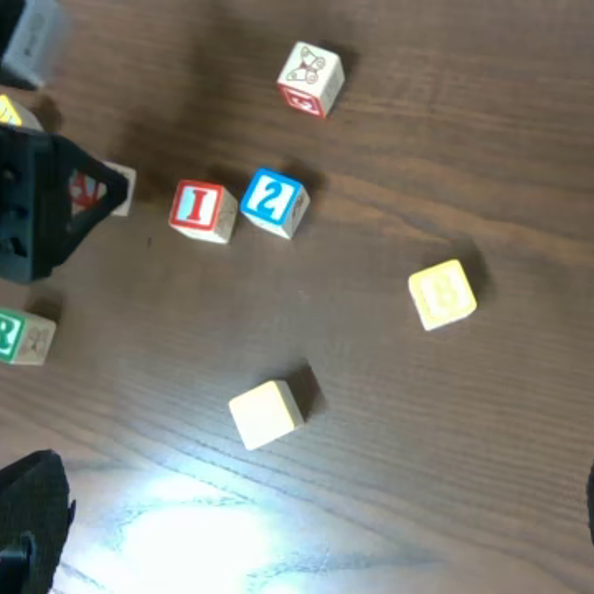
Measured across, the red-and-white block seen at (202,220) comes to 3.9 cm.
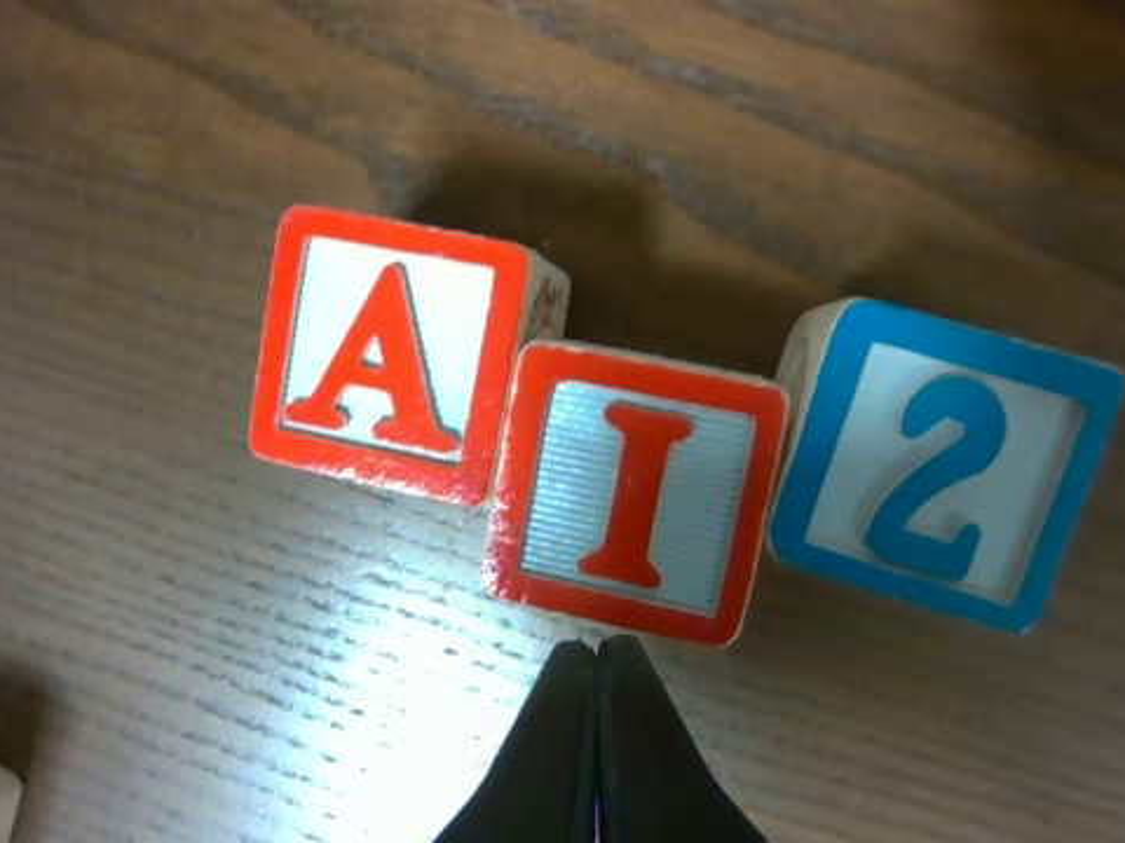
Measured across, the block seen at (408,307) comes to 2.9 cm.
